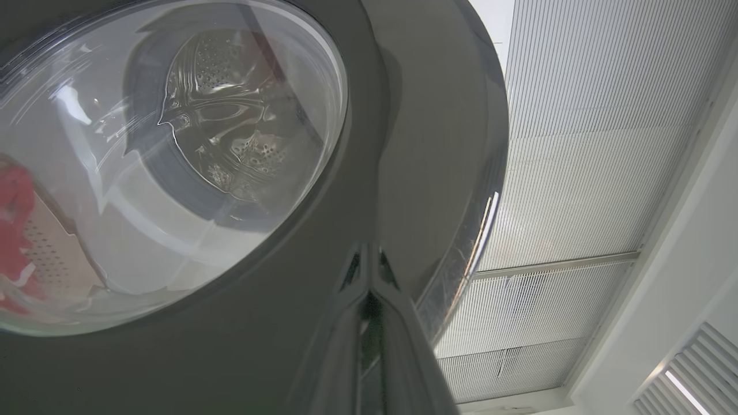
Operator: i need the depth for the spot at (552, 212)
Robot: 5.5 ft
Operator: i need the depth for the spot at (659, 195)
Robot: 5.5 ft
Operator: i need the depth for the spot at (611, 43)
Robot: 4.1 ft
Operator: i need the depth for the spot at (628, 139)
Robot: 4.8 ft
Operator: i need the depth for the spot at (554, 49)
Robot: 4.1 ft
